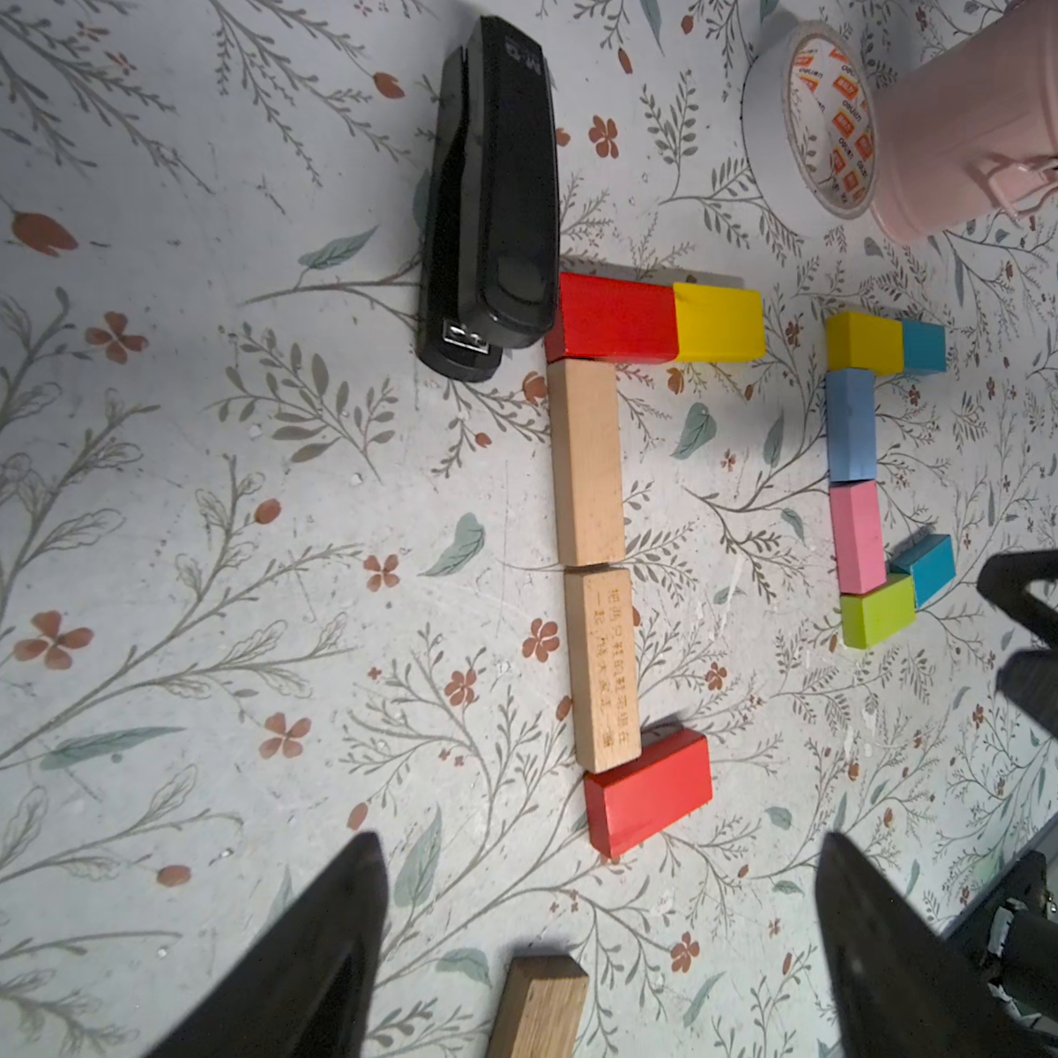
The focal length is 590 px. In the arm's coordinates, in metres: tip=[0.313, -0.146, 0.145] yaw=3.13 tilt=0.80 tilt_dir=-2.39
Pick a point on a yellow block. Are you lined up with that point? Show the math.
Yellow block: at (718, 323)
Going straight down, the gripper lands at: (371, 707)
Offset right in the image ≈ 0.146 m
Offset up in the image ≈ 0.147 m
Image right, in the arm's axes = (cos(yaw), sin(yaw)) = (cos(3.13), sin(3.13)) = (-1.000, 0.012)
Image up, in the arm's axes = (-sin(yaw), cos(yaw)) = (-0.012, -1.000)
Move = offset right × image right + offset up × image up = 0.146 × (-1.000, 0.012) + 0.147 × (-0.012, -1.000) = (-0.148, -0.145) m
New position = tip + move = (0.313, -0.146) + (-0.148, -0.145) = (0.165, -0.291) m
Distance to move = √((-0.148)² + (-0.145)²) = 0.207 m
Lined up (within 0.02 m)? 0.207 ≥ 0.02, so no
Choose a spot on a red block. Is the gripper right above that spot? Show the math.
Red block: at (611, 320)
Going straight down, the gripper lands at: (371, 707)
Offset right in the image ≈ 0.084 m
Offset up in the image ≈ 0.135 m
Image right, in the arm's axes = (cos(yaw), sin(yaw)) = (cos(3.13), sin(3.13)) = (-1.000, 0.012)
Image up, in the arm's axes = (-sin(yaw), cos(yaw)) = (-0.012, -1.000)
Move = offset right × image right + offset up × image up = 0.084 × (-1.000, 0.012) + 0.135 × (-0.012, -1.000) = (-0.086, -0.134) m
New position = tip + move = (0.313, -0.146) + (-0.086, -0.134) = (0.227, -0.280) m
Distance to move = √((-0.086)² + (-0.134)²) = 0.159 m
Lined up (within 0.02 m)? 0.159 ≥ 0.02, so no
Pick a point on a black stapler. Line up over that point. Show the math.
Black stapler: at (490, 184)
Going straight down, the gripper lands at: (371, 707)
Offset right in the image ≈ 0.017 m
Offset up in the image ≈ 0.148 m
Image right, in the arm's axes = (cos(yaw), sin(yaw)) = (cos(3.13), sin(3.13)) = (-1.000, 0.012)
Image up, in the arm's axes = (-sin(yaw), cos(yaw)) = (-0.012, -1.000)
Move = offset right × image right + offset up × image up = 0.017 × (-1.000, 0.012) + 0.148 × (-0.012, -1.000) = (-0.019, -0.148) m
New position = tip + move = (0.313, -0.146) + (-0.019, -0.148) = (0.294, -0.294) m
Distance to move = √((-0.019)² + (-0.148)²) = 0.149 m
Already lined up (within 0.02 m)? 0.149 ≥ 0.02, so no
